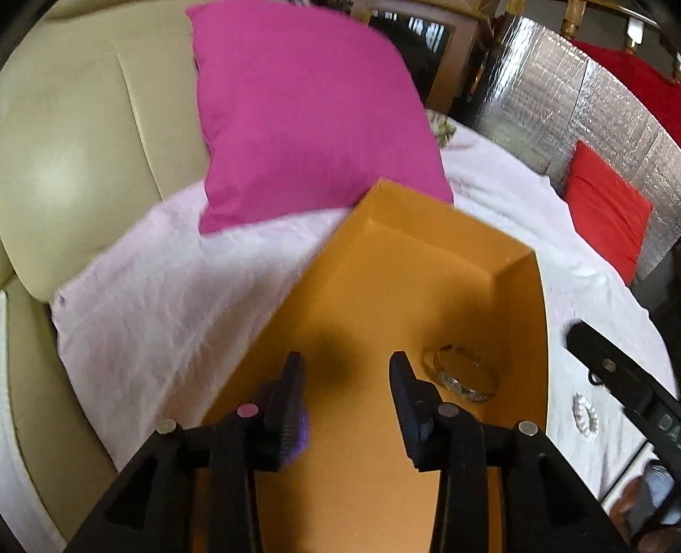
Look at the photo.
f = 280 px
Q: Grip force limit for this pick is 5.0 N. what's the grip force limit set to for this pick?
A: The grip force limit is 5.0 N.
Q: So how far is the open orange box at <390, 269> from the pink pillow at <309, 117>? In meters, please. Answer in a sentence.
A: A straight line from the open orange box at <390, 269> to the pink pillow at <309, 117> would be 0.182 m long.
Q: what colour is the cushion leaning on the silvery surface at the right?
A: red
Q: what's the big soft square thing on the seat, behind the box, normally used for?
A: resting or leaning on
Q: What's the depth to the point at <161, 322>? In meters, please. Answer in a sentence.
A: The depth of the point at <161, 322> is 0.199 m.
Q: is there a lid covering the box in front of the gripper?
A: No, the box is open at the top.
